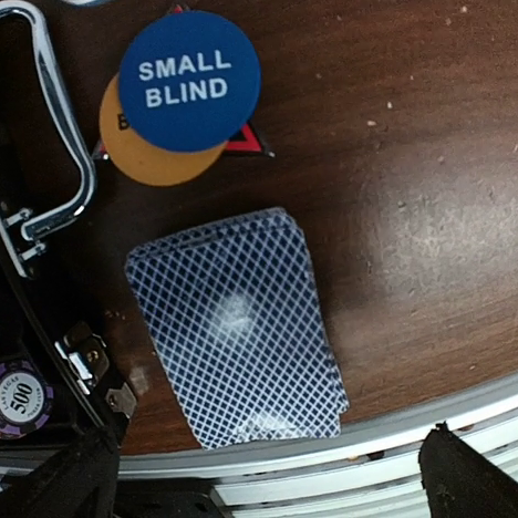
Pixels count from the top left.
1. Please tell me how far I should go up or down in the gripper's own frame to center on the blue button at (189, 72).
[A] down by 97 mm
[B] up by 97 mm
B
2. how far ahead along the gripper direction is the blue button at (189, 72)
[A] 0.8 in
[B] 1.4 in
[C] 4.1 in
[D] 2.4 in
D
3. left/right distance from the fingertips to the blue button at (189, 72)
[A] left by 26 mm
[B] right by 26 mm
A
